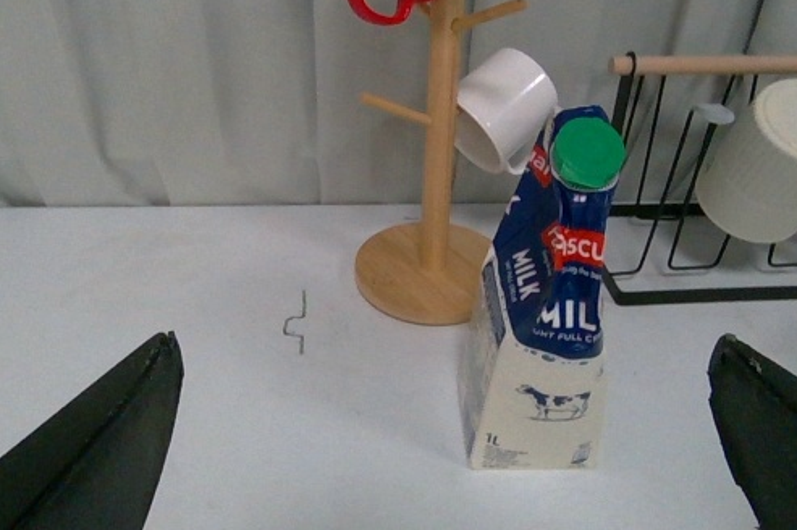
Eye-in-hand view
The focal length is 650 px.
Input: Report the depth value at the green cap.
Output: Roughly 27.2 centimetres.
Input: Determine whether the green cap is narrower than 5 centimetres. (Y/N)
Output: Y.
